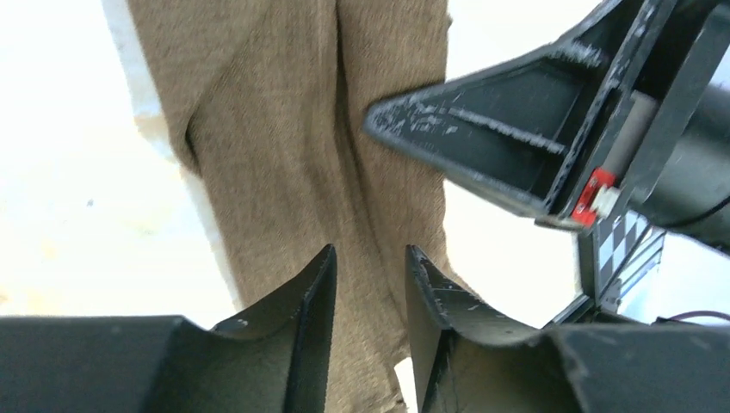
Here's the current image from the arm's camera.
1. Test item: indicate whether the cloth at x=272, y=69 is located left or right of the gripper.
Left.
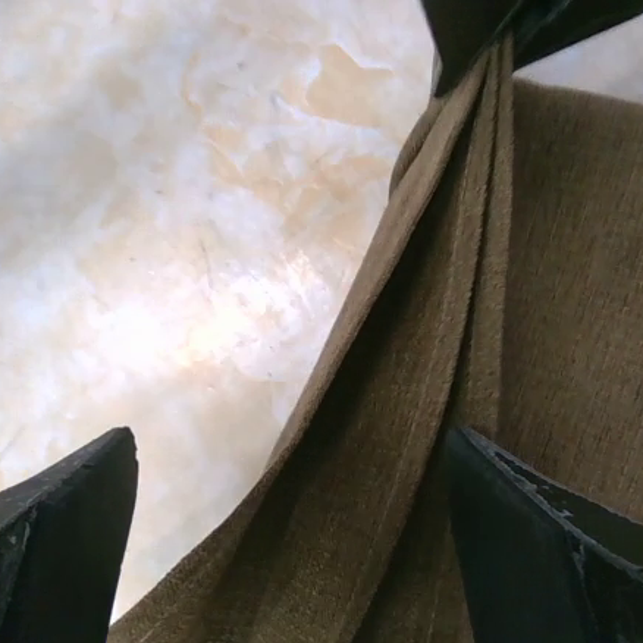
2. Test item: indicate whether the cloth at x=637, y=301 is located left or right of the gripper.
Right.
